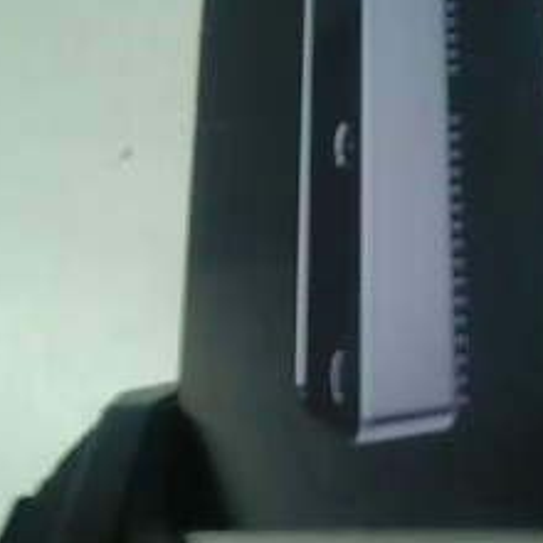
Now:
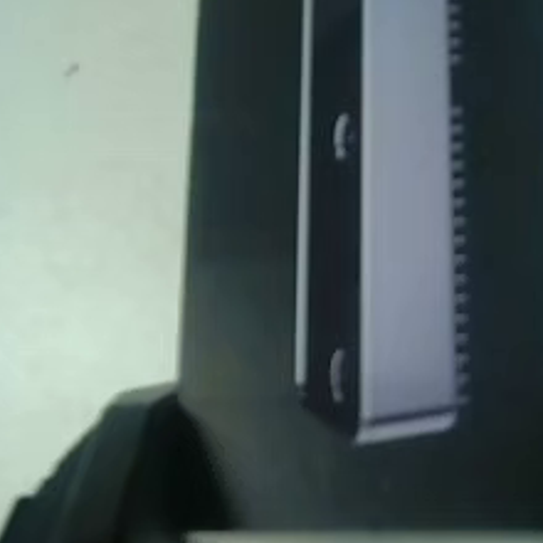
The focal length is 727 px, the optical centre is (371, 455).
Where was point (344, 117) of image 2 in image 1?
moved
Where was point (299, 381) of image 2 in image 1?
moved
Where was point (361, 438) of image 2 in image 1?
moved
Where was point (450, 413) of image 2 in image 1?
moved
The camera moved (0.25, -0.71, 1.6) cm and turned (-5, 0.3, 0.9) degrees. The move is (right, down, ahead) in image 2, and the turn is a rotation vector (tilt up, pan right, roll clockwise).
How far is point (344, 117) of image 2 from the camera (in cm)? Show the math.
In image 1: it moved, so can't triangulate
Depth ≈ 10.6 cm
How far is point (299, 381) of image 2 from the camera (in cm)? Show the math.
In image 1: it moved, so can't triangulate
Depth ≈ 10.1 cm
